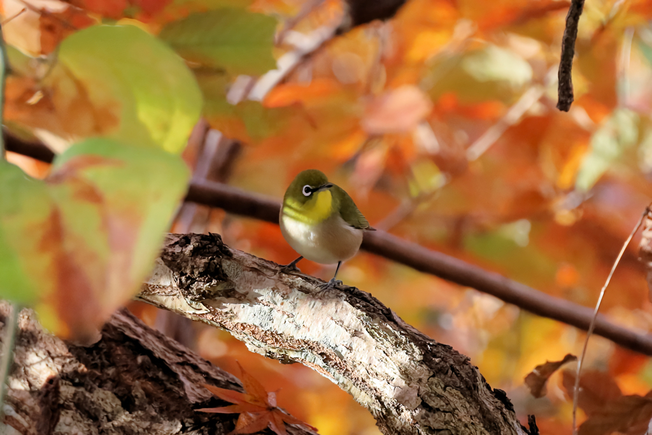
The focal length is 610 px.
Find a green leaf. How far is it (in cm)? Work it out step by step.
Position in the image: (130, 85)
Edges: (62, 42), (191, 126)
Apparent size = √((191 − 62)² + (126 − 42)²) = 154 px
True size ≈ 6.0 cm
Distance from the camera = focal length × true size ÷ apparent size = 610 × 6.0 ÷ 154 = 23.8 cm
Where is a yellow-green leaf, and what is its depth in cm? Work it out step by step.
Position in the image: (225, 40)
Edges: (160, 32), (272, 46)
Apparent size = √((272 − 160)² + (46 − 32)²) = 113 px
True size ≈ 6.4 cm
Distance from the camera = focal length × true size ÷ apparent size = 610 × 6.4 ÷ 113 = 34.5 cm
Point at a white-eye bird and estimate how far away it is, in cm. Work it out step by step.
Position in the image: (321, 221)
Edges: (299, 174), (340, 282)
Apparent size = √((340 − 299)² + (282 − 174)²) = 116 px
True size ≈ 8.8 cm
Distance from the camera = focal length × true size ÷ apparent size = 610 × 8.8 ÷ 116 = 46.3 cm
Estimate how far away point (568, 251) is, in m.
0.631
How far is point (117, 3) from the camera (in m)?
0.337
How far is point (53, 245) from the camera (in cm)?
20.1
